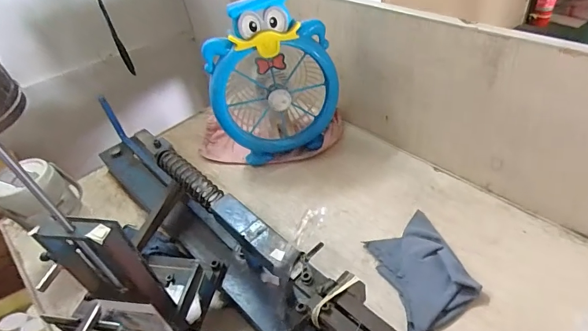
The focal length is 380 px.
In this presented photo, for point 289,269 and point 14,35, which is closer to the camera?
point 289,269

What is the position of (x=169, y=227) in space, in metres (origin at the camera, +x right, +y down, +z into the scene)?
(-0.197, 0.098, 0.627)

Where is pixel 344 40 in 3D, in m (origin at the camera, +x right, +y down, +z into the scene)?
(0.096, -0.234, 0.690)

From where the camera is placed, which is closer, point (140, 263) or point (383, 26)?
point (140, 263)

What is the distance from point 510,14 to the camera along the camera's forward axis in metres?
2.388

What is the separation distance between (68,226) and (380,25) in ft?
1.674

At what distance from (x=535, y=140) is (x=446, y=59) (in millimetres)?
172

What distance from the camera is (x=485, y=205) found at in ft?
1.955

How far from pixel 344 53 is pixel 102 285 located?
21.29 inches

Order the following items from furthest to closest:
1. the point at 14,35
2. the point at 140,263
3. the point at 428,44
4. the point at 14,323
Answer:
the point at 14,323, the point at 14,35, the point at 428,44, the point at 140,263

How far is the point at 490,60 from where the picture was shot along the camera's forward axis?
493 mm

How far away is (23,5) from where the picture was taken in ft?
2.858

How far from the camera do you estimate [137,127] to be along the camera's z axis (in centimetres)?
117.2

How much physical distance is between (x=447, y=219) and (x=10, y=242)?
721 millimetres

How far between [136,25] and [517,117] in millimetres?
955

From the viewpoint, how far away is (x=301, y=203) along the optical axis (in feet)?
2.163

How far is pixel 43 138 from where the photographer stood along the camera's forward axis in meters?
0.980

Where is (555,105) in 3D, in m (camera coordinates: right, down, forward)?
(0.340, -0.078, 0.456)

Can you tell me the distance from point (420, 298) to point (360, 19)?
0.452 metres

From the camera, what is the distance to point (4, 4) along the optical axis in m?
0.814

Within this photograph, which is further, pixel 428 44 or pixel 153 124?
pixel 153 124

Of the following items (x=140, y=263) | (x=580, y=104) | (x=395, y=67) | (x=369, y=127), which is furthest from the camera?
(x=369, y=127)

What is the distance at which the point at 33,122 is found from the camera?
0.957 metres
